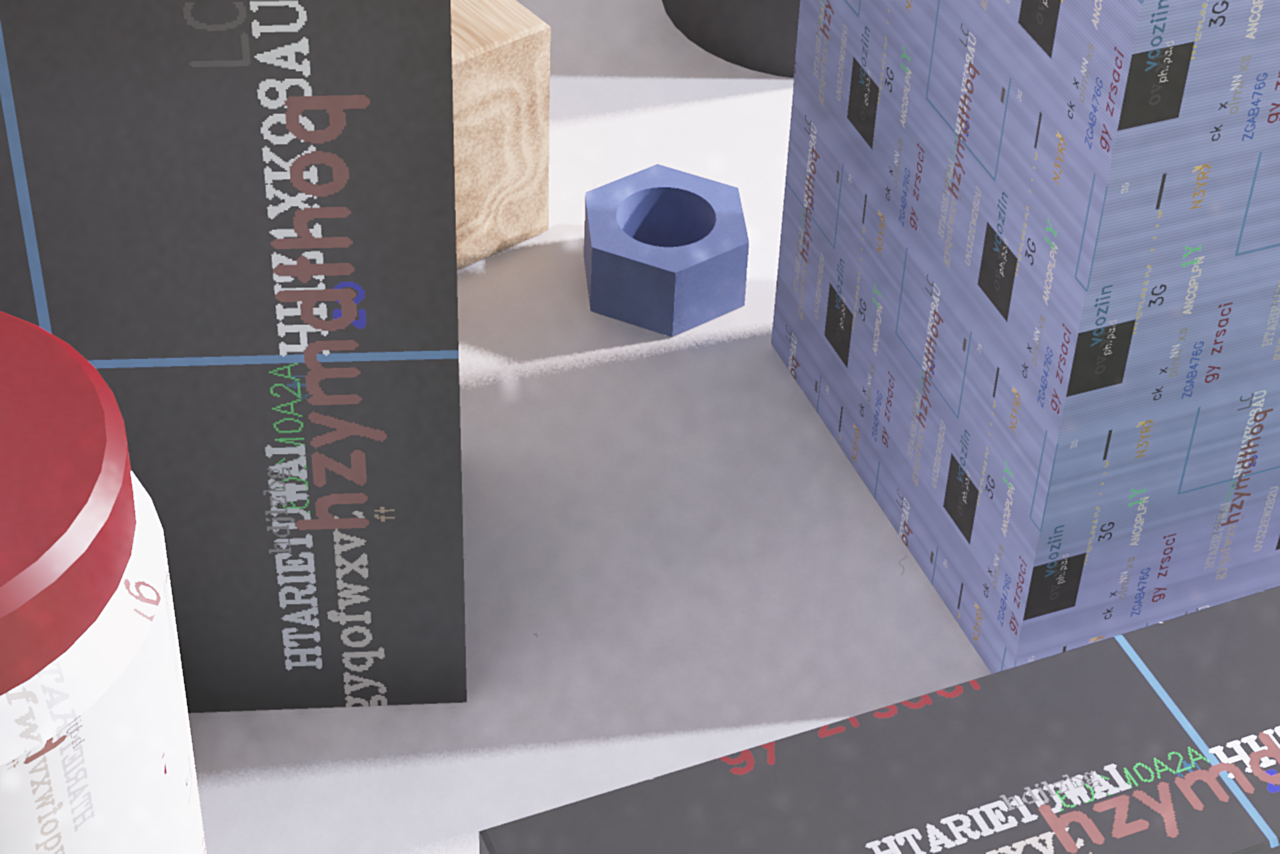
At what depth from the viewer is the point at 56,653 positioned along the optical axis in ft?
0.891

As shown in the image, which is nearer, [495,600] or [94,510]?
[94,510]

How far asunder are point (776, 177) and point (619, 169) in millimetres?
35

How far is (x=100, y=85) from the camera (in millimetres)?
341

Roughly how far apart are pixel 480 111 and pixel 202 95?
0.158 m

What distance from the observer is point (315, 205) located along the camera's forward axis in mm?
357

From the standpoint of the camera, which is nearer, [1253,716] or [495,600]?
[1253,716]

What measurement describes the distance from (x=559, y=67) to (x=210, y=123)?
0.240 m

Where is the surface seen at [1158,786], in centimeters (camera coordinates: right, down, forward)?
(7.7, 5.4, 37.2)

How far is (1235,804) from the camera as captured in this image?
1.213 ft

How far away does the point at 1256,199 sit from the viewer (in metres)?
0.375

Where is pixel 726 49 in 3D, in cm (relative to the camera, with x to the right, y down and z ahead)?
(2.0, -8.8, 58.0)

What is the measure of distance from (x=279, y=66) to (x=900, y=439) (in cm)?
15.7

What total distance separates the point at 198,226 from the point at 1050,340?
0.434 ft

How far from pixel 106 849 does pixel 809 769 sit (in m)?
0.119

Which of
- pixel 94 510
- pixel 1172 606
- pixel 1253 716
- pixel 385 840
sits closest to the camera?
pixel 94 510

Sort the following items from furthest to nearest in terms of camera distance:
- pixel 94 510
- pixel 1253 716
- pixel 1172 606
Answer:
pixel 1172 606 → pixel 1253 716 → pixel 94 510

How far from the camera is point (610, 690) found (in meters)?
0.435

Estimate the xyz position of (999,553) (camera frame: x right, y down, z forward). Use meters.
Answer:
(0.061, 0.022, 0.425)

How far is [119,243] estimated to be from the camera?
359 mm

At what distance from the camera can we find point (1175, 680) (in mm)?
388

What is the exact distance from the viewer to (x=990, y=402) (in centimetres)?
41.4

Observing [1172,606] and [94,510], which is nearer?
[94,510]
